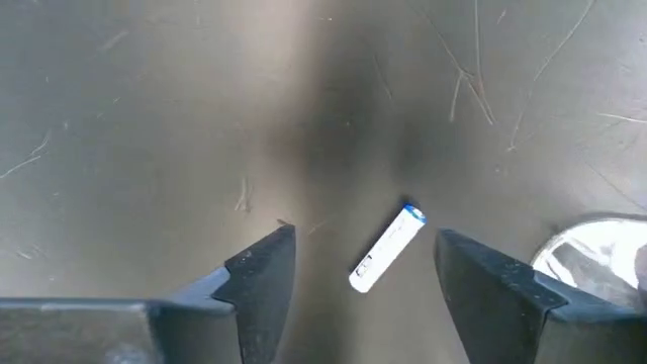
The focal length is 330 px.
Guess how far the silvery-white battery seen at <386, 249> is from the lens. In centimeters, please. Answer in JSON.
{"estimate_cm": 14.4}

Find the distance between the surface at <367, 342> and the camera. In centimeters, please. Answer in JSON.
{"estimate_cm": 16.7}

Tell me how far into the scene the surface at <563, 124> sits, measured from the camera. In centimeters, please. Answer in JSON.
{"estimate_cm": 12.6}

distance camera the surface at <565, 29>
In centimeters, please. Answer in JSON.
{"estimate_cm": 11.4}

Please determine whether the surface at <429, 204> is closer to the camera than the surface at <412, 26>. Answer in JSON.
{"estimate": false}

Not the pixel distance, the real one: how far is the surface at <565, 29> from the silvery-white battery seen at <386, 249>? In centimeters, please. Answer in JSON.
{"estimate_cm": 10.6}

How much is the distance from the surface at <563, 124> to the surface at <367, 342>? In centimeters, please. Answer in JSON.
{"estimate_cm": 13.2}

